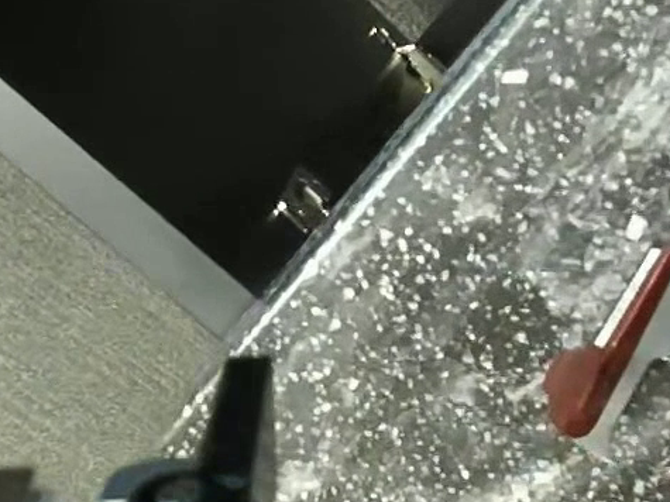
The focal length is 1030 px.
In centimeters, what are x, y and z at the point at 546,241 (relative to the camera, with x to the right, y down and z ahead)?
(5.4, -0.2, 26.4)

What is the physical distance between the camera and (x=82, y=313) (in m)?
1.263

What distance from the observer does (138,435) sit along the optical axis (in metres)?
1.311

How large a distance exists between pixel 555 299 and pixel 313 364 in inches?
2.65

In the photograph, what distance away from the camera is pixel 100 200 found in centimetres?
31.7

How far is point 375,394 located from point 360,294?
0.029m

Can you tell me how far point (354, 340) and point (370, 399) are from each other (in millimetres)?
18

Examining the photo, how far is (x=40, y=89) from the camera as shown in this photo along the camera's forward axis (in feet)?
1.074

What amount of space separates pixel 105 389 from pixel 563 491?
1.074 meters

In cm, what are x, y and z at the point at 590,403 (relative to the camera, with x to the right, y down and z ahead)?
(6.6, 4.0, 26.4)

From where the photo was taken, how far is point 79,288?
1.252m

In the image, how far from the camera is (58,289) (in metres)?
1.257

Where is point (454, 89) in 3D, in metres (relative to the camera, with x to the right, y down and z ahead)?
(0.030, -0.040, 0.260)

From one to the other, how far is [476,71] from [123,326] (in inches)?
41.54

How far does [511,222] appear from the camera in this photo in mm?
264

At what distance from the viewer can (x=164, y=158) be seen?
1.194 feet

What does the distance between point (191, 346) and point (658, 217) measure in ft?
3.421

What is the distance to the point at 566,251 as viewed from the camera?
10.38 inches
